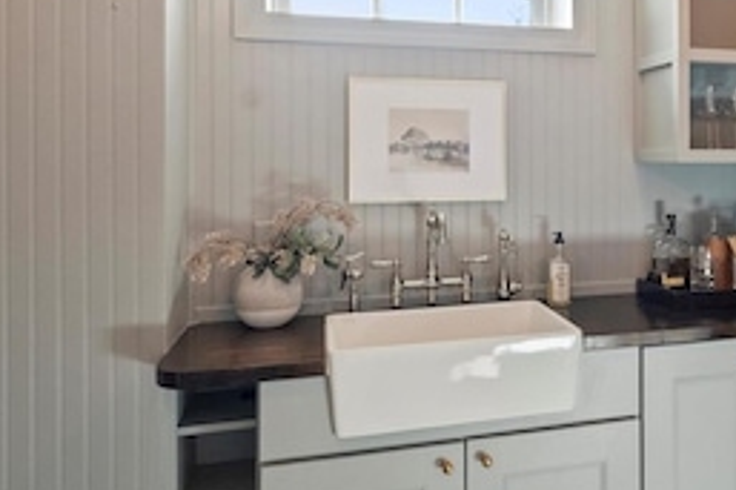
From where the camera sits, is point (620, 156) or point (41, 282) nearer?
point (41, 282)

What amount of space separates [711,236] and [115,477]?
174 centimetres

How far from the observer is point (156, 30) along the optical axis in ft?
6.14

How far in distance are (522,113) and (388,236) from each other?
0.58 m

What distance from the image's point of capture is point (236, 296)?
2.16m

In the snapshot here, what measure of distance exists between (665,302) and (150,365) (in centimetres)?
139

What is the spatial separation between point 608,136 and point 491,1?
61 centimetres

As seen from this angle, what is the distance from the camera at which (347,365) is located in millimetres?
1726

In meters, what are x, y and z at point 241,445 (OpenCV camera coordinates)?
(-0.31, 0.55, 2.34)

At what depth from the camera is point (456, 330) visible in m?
2.17

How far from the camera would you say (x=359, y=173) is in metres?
2.30

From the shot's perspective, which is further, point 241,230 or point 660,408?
point 241,230

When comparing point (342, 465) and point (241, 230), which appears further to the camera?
point (241, 230)

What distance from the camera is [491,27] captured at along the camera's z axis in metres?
2.28

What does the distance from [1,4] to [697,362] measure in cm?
187

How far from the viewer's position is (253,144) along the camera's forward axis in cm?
230

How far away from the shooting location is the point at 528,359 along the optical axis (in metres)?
1.73

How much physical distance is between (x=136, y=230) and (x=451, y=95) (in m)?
0.95

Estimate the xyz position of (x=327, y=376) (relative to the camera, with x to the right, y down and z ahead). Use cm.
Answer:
(-6, 29, 181)

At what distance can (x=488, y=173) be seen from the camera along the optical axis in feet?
7.62

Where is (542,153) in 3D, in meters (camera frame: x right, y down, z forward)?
(0.58, -0.30, 2.34)
